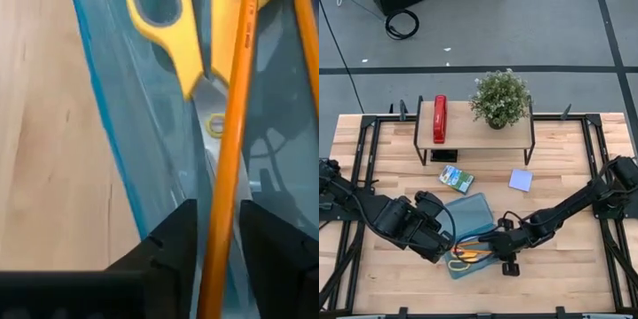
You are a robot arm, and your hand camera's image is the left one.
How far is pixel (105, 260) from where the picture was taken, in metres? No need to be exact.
I'd say 0.14 metres.
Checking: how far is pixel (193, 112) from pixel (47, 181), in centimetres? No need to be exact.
About 9 centimetres.
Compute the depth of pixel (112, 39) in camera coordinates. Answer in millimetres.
Maybe 161 millimetres.
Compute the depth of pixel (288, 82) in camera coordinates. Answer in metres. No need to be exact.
0.12 metres or so.
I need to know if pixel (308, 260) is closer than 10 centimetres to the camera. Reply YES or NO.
YES
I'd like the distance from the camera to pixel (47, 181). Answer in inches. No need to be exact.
Depth: 6 inches.
